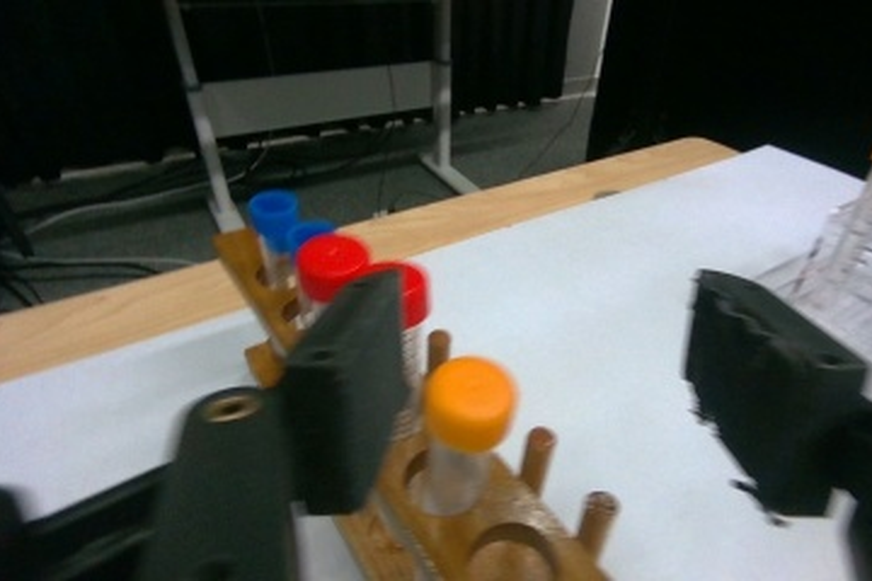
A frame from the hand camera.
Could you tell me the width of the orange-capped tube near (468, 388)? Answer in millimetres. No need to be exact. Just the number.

17

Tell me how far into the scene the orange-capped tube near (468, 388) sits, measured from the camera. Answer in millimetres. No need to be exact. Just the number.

124

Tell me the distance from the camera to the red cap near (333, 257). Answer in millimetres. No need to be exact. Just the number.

150

